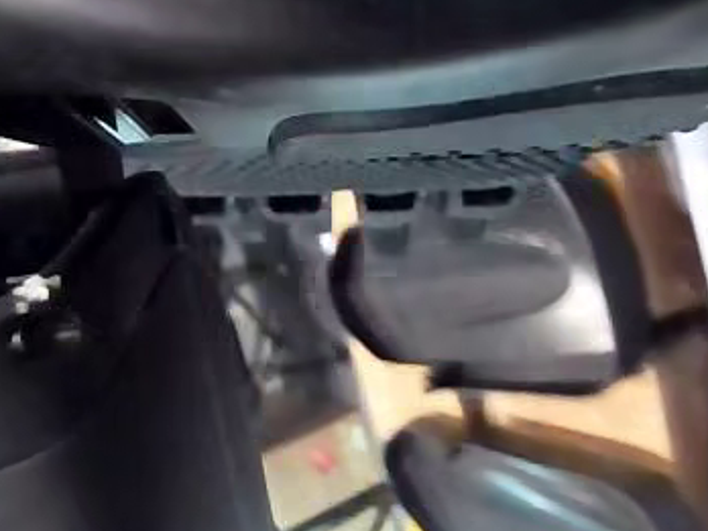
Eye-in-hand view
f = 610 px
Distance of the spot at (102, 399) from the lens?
2.1 inches.
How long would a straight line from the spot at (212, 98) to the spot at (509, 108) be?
1.2 inches.
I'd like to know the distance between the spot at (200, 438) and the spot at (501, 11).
2.1 inches.
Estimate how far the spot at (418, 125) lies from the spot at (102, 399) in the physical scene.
1.8 inches.
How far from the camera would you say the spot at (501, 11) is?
2.1 inches.
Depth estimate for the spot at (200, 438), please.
2.8 inches.
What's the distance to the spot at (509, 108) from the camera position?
2.7 inches.
